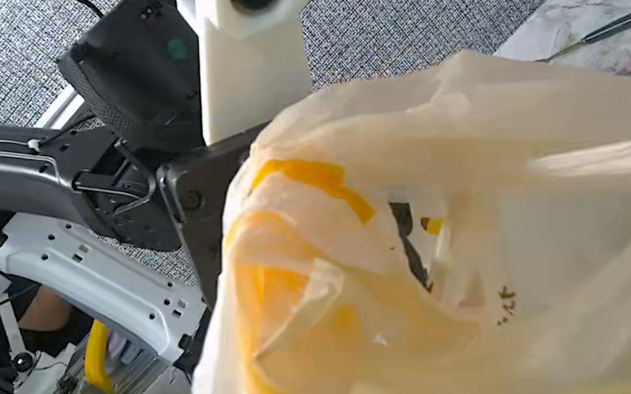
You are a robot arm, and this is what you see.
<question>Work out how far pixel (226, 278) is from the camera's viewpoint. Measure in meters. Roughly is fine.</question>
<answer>0.13 m.</answer>
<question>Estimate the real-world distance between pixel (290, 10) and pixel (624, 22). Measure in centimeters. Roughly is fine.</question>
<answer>56 cm.</answer>
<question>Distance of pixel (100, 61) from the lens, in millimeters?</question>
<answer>237 mm.</answer>
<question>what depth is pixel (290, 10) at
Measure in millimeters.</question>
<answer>173 mm.</answer>
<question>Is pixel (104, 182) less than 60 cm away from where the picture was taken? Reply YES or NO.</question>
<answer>YES.</answer>
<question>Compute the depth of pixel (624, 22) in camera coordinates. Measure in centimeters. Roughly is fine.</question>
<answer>57 cm.</answer>
